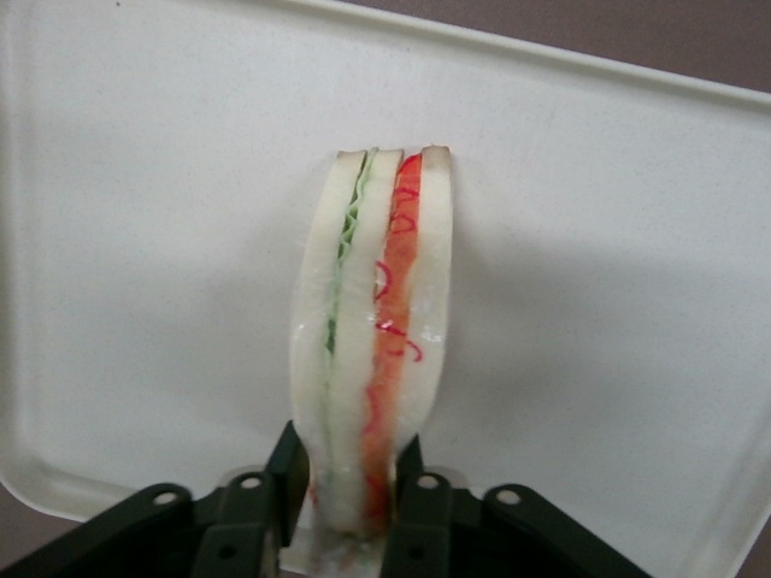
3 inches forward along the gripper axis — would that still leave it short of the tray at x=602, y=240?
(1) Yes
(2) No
(2) No
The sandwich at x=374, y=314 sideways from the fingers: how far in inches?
0.3 inches to the right.
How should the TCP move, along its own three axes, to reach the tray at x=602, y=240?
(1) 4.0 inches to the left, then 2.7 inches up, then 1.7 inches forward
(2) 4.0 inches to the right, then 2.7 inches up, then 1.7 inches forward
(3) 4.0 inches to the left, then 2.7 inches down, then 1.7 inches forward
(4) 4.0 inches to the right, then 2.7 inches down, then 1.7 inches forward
(2) 4.0 inches to the right, then 2.7 inches up, then 1.7 inches forward
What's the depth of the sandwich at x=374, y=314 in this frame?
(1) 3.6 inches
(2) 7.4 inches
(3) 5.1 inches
(3) 5.1 inches
